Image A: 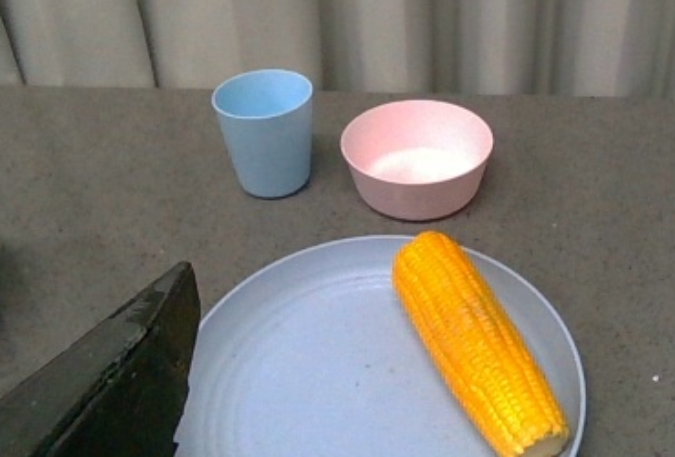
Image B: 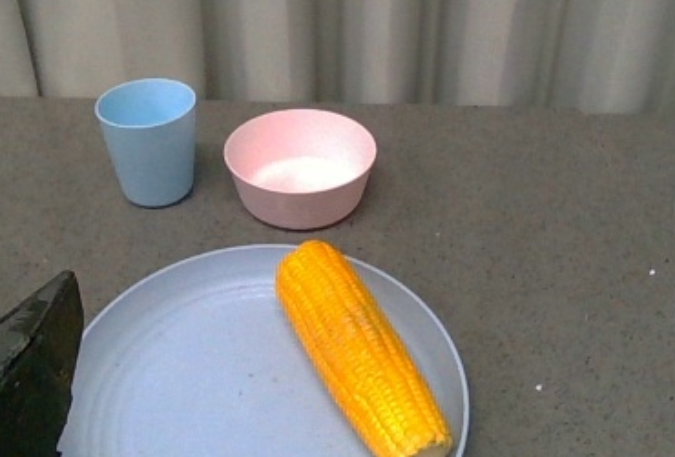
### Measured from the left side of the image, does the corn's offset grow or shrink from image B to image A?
grow

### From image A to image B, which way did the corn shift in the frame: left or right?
left

